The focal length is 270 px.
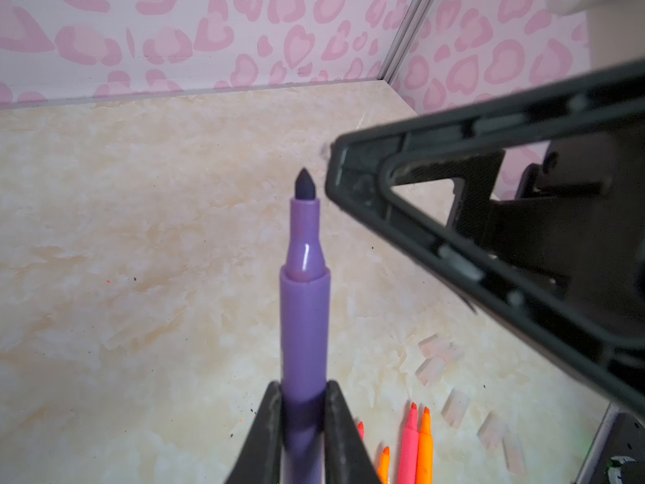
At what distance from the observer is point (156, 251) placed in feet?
0.981

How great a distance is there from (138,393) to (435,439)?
30.4 cm

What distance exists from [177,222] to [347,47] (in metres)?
0.547

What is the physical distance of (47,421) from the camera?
0.201m

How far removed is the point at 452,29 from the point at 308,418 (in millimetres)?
790

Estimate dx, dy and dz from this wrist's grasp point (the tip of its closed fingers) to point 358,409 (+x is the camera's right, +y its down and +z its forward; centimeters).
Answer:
(4.6, 11.5, 19.8)

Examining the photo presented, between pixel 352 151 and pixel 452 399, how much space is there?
1.179ft

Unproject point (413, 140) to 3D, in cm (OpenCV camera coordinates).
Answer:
(2.2, -2.3, 6.7)

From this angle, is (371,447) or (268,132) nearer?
(371,447)

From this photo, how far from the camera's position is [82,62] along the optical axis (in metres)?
0.366

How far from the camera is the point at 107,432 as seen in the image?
0.212 metres

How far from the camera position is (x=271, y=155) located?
441 millimetres

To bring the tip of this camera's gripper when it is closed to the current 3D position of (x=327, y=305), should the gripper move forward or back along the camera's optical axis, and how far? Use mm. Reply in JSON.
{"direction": "back", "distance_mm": 18}

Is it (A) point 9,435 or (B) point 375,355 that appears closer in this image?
(A) point 9,435

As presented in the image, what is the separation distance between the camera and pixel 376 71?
744 mm

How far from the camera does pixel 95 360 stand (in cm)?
23.1

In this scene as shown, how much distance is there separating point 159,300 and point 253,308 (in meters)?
0.100

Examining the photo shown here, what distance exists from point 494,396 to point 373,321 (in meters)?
0.173

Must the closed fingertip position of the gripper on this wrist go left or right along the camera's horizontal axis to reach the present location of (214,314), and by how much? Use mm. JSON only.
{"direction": "left", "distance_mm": 110}

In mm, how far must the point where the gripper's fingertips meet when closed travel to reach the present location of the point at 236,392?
202

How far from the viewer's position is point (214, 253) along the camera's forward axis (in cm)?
32.3

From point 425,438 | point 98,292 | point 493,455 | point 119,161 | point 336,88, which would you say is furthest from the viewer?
point 336,88

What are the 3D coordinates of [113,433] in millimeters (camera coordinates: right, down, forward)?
(-175, 150, 213)

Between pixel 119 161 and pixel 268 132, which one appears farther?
pixel 268 132

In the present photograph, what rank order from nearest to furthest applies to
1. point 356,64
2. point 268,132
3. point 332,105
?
point 268,132
point 332,105
point 356,64

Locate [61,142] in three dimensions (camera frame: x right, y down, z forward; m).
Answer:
(-0.341, -0.122, 0.326)

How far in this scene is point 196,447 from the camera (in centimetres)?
22.7
